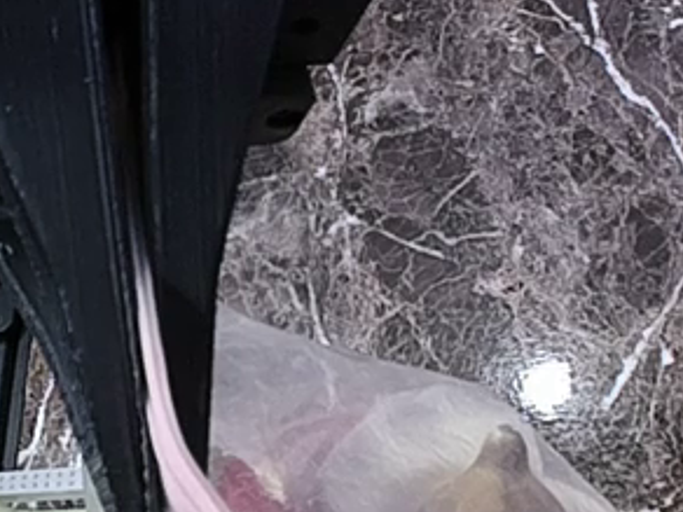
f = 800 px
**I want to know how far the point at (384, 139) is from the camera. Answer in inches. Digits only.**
19.2

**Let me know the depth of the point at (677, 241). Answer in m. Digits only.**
0.403

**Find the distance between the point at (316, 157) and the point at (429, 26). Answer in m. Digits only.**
0.128

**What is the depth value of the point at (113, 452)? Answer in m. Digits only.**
0.094

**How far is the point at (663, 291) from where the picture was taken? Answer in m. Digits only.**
0.391

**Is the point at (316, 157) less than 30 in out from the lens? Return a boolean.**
True

